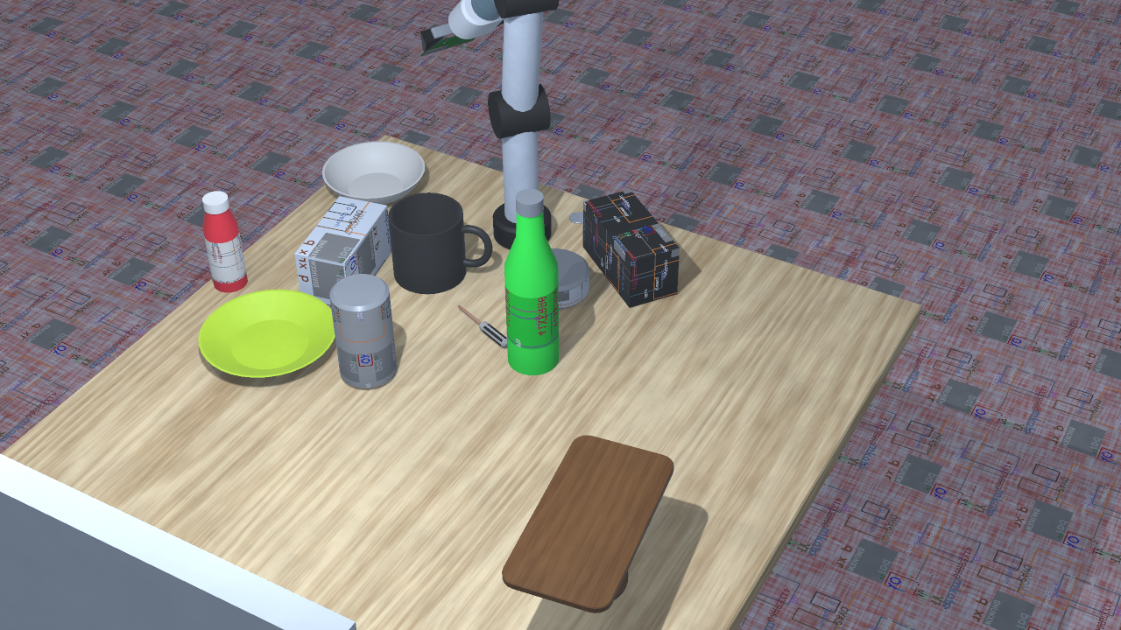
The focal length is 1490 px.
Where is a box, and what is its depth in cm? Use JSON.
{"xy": [631, 248], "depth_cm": 179.3}
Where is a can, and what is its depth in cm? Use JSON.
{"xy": [363, 331], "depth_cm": 165.0}
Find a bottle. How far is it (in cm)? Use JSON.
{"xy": [223, 243], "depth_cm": 180.1}
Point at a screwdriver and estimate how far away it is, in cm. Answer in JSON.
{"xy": [489, 330], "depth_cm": 177.0}
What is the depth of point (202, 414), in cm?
167.8
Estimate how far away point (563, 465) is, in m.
1.486
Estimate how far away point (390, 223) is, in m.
1.809
